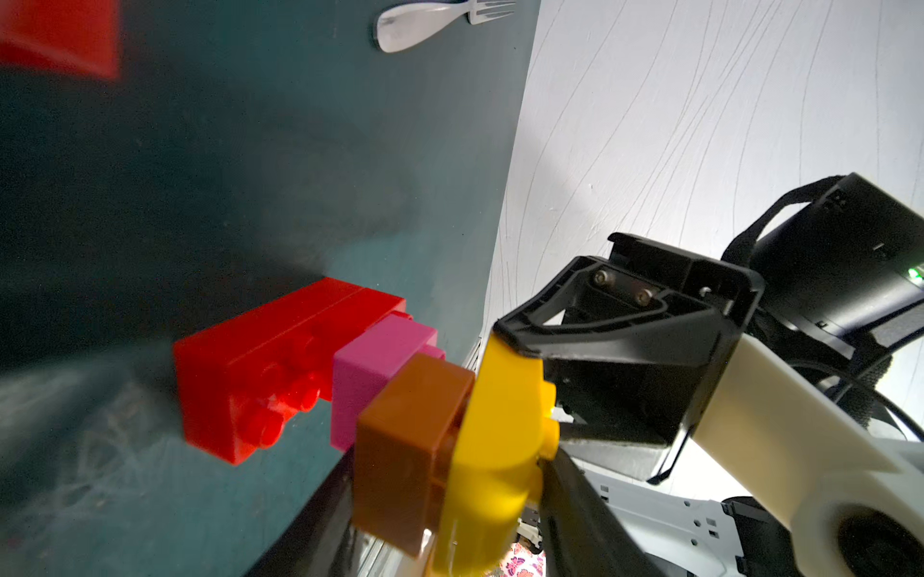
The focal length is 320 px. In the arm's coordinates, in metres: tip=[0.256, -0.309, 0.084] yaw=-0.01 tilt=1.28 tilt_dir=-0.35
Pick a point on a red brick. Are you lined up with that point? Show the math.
Red brick: at (259, 375)
Spot straight below the gripper: (342, 419)
Offset right in the picture ~ -0.003 m
Offset up in the picture ~ 0.021 m
Picture right, in the arm's axes = (cos(yaw), sin(yaw)) = (cos(-0.01), sin(-0.01)) = (1.000, -0.010)
Picture up, in the arm's axes = (-sin(yaw), cos(yaw)) = (0.010, 1.000)
Move = offset right * picture right + offset up * picture up = -0.003 * (1.000, -0.010) + 0.021 * (0.010, 1.000) = (-0.003, 0.021) m
Target = tip + move = (0.256, -0.309) + (-0.003, 0.021) = (0.253, -0.288) m
Length of the move = sqrt((-0.003)**2 + 0.021**2) = 0.021 m
Lined up (within 0.02 m)? 0.021 >= 0.02, so no
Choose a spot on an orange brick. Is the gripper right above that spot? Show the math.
Orange brick: at (410, 439)
Spot straight below the gripper: (342, 419)
Offset right in the picture ~ -0.008 m (as if seen from straight overhead; perspective puts the point's pixel right of the landing spot)
Offset up in the picture ~ 0.030 m (as if seen from straight overhead; perspective puts the point's pixel below the landing spot)
Picture right, in the arm's axes = (cos(yaw), sin(yaw)) = (cos(-0.01), sin(-0.01)) = (1.000, -0.010)
Picture up, in the arm's axes = (-sin(yaw), cos(yaw)) = (0.010, 1.000)
Move = offset right * picture right + offset up * picture up = -0.008 * (1.000, -0.010) + 0.030 * (0.010, 1.000) = (-0.008, 0.030) m
Target = tip + move = (0.256, -0.309) + (-0.008, 0.030) = (0.248, -0.279) m
Length of the move = sqrt((-0.008)**2 + 0.030**2) = 0.031 m
Lined up (within 0.02 m)? 0.031 >= 0.02, so no
